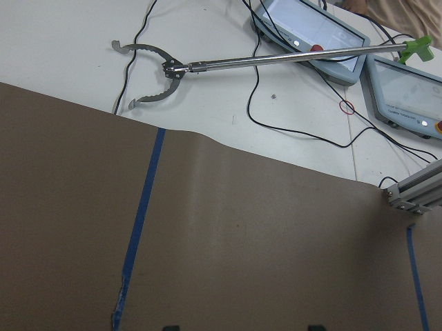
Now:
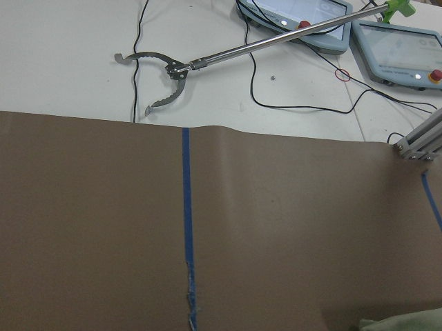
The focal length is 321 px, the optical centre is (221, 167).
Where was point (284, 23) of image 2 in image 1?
[296, 43]
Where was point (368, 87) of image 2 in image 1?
[371, 125]
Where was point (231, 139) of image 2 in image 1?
[209, 150]
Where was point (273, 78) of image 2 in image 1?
[273, 96]
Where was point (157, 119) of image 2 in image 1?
[141, 115]
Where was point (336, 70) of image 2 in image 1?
[341, 101]
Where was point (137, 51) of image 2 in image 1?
[138, 42]
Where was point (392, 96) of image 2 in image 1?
[394, 139]
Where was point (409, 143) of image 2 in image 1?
[400, 191]
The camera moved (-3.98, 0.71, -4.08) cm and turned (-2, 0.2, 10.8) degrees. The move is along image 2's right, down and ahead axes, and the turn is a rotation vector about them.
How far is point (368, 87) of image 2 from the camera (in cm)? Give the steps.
In image 1: (371, 125)
Lens distortion: small
With the camera's turn undone = (371, 125) rotated by (2, -0.2, -10.8) degrees = (359, 86)
Parallax in x = 359 − 368 = -9 px, too small to triangulate
Depth ≈ 79.0 cm
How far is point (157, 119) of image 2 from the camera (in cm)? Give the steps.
In image 1: (141, 115)
Lens distortion: small
With the camera's turn undone = (141, 115) rotated by (2, -0.2, -10.8) degrees = (130, 120)
Parallax in x = 130 − 157 = -27 px
Pixels from centre = 130 − 221 = -91 px
Depth = (focal length × move right − pixels from centre × move ahead) ÷ parallax = (321 × (-3.98) − (-91) × (-4.08)) ÷ (-27) = (-1277.58 − 371.28) ÷ (-27) = -1648.86 ÷ (-27) = 61.1 cm
